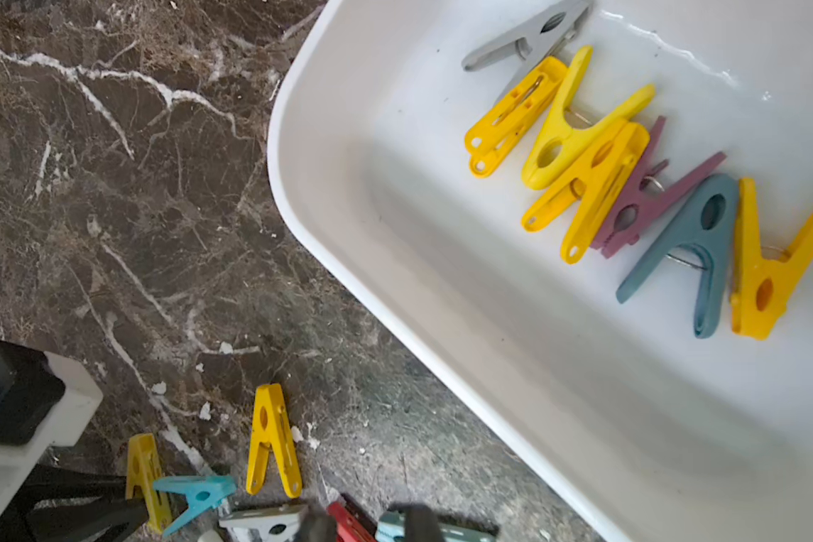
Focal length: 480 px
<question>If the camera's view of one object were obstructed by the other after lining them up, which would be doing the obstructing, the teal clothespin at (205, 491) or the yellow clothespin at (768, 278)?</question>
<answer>the yellow clothespin</answer>
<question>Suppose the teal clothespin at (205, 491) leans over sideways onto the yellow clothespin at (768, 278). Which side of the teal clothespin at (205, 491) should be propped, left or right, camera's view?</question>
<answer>right</answer>
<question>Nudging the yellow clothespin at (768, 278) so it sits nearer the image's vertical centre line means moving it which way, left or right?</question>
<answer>left</answer>
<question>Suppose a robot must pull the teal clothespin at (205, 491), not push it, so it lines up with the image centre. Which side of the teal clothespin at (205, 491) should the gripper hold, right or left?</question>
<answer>right</answer>
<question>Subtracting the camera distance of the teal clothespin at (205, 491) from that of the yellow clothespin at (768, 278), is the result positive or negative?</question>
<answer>negative</answer>
